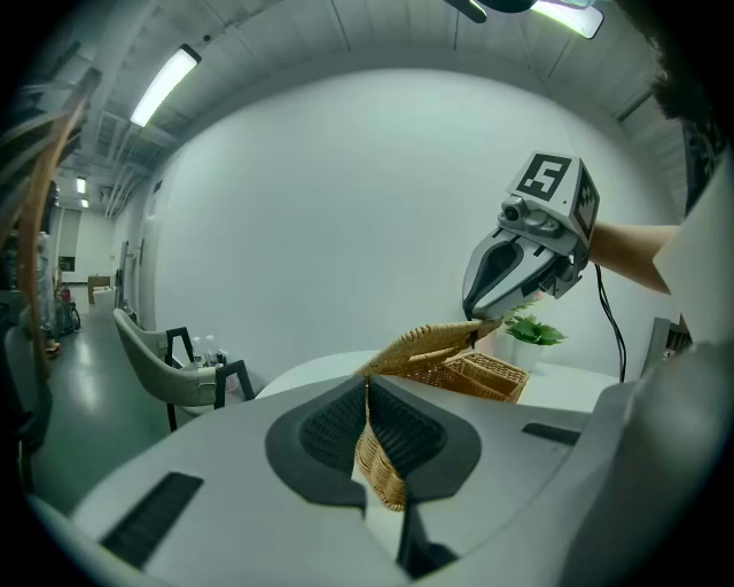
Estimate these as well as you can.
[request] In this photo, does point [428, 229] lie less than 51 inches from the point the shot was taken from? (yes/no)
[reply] Yes
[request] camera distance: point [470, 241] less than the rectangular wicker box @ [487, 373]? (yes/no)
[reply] No
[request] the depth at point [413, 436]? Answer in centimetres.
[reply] 6.2 centimetres from the camera.
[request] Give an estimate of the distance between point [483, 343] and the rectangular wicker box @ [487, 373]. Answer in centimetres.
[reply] Around 22.8 centimetres, point to point.
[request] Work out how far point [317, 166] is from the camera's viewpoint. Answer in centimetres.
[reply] 67.2 centimetres, roughly.
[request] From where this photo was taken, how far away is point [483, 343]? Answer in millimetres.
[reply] 453 millimetres or so.
